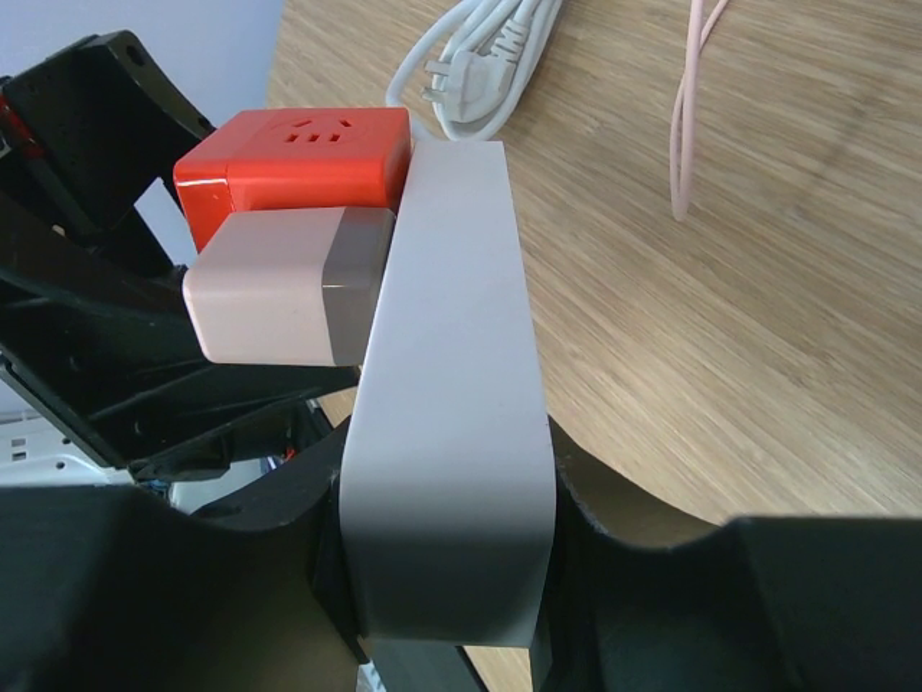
Operator: Can I get the width of the white strip at (447, 486)?
A) 2.2 inches B) 1.2 inches
Robot: B
Operator: Checking: how far is the white strip at (447, 486) from my camera right now?
A) 0.7 inches B) 1.5 inches C) 3.2 inches
Robot: C
